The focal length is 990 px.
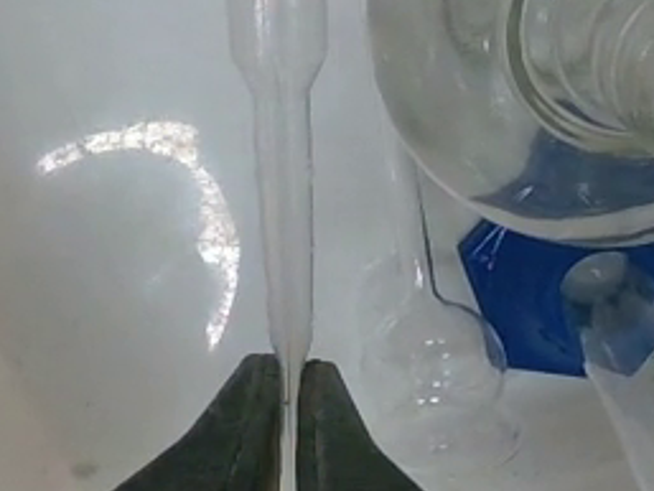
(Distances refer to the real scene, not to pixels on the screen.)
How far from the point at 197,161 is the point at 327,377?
0.093 meters

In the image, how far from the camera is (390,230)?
0.723 ft

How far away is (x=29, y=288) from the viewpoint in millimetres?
226

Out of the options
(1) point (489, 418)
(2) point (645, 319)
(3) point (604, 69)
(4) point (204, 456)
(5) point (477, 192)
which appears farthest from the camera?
(1) point (489, 418)

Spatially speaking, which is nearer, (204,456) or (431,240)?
(204,456)

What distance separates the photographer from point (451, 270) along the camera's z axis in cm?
22.4

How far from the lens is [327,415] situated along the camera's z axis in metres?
0.115

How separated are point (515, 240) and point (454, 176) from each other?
0.046 m

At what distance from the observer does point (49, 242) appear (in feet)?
0.726

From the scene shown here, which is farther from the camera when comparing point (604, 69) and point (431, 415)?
point (431, 415)

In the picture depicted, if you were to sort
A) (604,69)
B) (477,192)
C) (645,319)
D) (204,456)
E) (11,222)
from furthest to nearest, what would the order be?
1. (11,222)
2. (645,319)
3. (477,192)
4. (604,69)
5. (204,456)

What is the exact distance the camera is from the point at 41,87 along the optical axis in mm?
208

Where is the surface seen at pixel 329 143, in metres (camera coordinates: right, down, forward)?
(0.001, -0.022, 0.213)

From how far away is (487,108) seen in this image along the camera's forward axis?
15.9cm

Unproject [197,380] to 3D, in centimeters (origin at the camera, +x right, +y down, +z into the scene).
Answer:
(-3.1, 3.2, 23.5)

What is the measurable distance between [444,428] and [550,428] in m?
0.026

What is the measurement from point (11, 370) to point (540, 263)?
0.410 feet

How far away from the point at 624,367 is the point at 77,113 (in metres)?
0.124

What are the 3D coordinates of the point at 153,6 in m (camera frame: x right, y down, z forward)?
(-0.035, -0.048, 0.201)

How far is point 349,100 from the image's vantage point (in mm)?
209

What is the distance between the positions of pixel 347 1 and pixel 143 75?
4.5 cm

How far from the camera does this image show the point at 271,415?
0.385 feet
